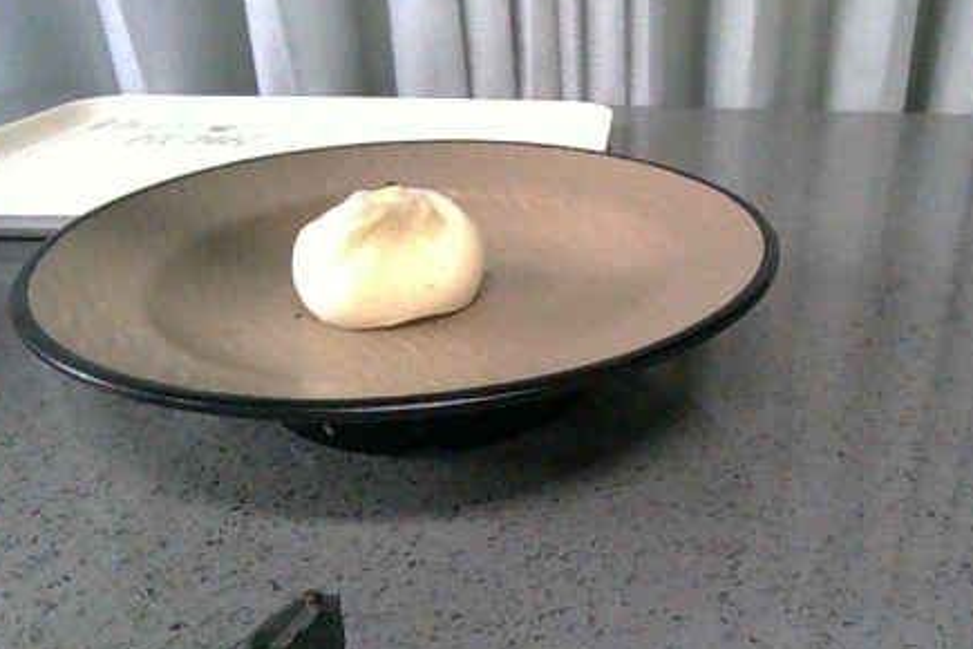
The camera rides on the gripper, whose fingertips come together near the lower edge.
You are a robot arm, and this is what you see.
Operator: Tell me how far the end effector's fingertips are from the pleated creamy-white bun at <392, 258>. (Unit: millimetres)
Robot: Close to 195 millimeters.
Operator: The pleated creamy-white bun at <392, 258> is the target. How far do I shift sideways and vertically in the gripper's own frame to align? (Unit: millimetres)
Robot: Move 75 millimeters left and 22 millimeters down.
